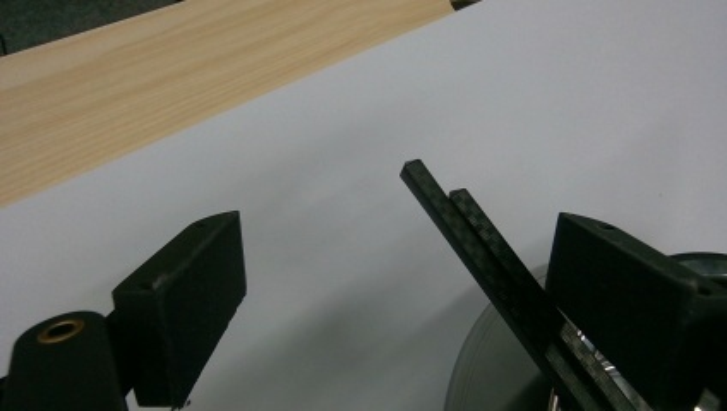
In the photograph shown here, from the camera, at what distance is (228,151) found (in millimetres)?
167

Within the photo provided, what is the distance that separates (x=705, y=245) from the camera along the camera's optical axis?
0.182 meters

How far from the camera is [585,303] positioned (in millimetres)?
85

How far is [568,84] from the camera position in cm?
21.0

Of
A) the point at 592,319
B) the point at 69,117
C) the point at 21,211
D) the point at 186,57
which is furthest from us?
the point at 186,57

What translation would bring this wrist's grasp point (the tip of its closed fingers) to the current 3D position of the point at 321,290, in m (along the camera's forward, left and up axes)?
(0.036, 0.026, -0.026)

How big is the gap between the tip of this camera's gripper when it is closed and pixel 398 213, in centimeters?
5.3

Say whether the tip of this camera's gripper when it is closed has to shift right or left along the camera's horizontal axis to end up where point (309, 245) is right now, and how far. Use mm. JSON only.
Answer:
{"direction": "left", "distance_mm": 32}

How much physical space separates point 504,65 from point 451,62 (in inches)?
1.23

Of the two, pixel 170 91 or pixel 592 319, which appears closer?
pixel 592 319

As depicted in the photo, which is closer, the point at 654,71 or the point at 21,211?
the point at 21,211

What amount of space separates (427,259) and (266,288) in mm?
68

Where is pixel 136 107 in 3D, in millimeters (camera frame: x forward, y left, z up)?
(193, 119, 52)

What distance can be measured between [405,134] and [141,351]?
5.73 inches

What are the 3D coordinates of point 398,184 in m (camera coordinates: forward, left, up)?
(0.172, -0.016, 0.010)

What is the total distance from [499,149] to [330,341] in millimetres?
123

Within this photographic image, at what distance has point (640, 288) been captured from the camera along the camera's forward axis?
0.071 metres

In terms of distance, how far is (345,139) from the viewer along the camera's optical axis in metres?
0.177

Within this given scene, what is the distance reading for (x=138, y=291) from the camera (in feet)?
0.202

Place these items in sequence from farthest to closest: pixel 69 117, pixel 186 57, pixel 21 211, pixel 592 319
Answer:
1. pixel 186 57
2. pixel 69 117
3. pixel 21 211
4. pixel 592 319

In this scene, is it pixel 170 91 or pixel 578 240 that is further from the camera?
pixel 170 91

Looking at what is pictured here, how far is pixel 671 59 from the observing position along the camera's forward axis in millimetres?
230

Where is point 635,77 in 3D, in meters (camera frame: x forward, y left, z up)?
(0.220, -0.162, 0.076)

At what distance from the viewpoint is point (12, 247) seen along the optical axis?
140 mm

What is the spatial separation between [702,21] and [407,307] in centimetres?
28.3

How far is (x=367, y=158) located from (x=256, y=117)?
0.184 feet

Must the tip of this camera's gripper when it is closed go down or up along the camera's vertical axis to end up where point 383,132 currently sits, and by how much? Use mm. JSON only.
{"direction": "up", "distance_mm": 43}
